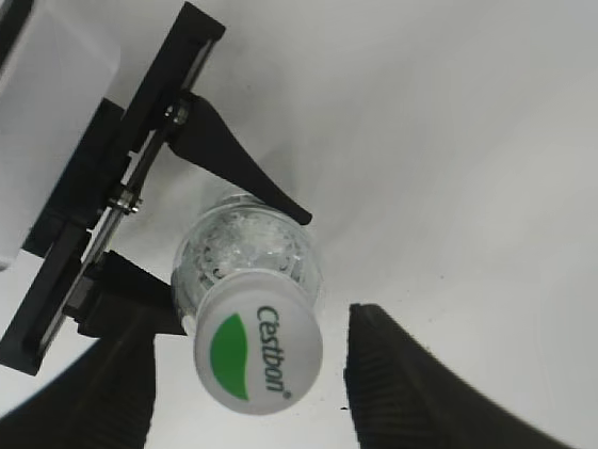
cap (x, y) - x=258, y=351
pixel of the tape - no tape in this image
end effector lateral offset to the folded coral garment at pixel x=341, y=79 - not in frame
